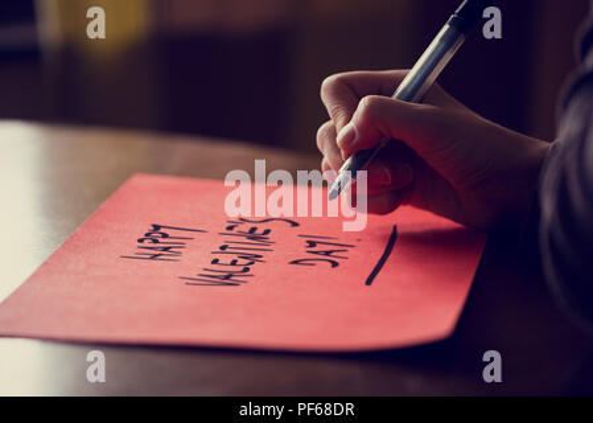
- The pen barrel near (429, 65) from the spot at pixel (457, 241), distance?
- approx. 89 mm
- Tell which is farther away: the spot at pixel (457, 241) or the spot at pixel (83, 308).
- the spot at pixel (457, 241)
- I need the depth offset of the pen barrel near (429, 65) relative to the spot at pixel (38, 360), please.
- approx. 124 mm
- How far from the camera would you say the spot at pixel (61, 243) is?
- approx. 552 mm
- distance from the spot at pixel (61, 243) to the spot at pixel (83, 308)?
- approx. 81 mm
